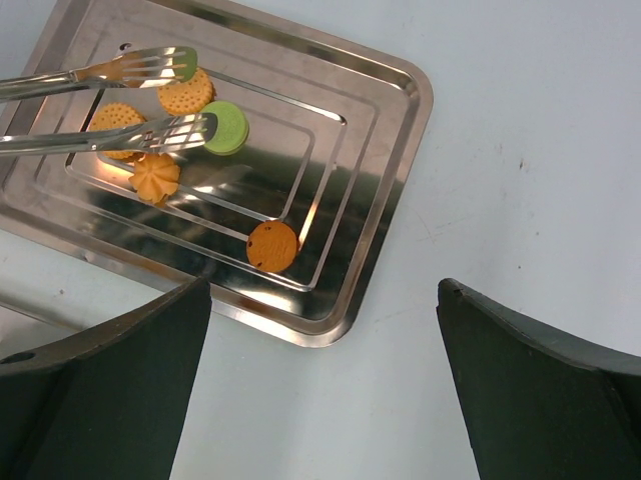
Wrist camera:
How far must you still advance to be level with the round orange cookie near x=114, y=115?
8.4 inches
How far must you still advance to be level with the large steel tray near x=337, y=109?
9.0 inches
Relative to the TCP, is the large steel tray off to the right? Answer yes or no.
Yes
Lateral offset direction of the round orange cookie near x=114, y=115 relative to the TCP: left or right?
Left
